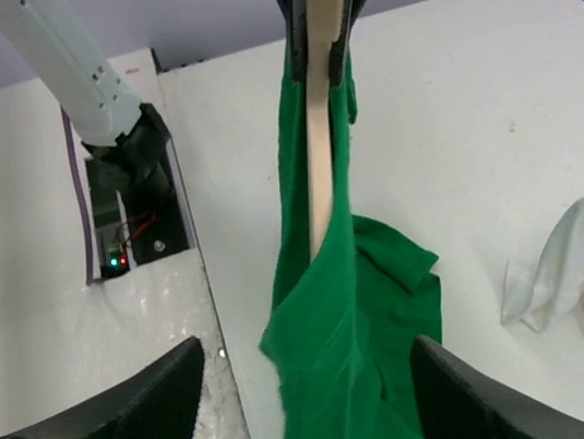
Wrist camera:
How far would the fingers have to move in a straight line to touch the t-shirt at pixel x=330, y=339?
0.008 metres
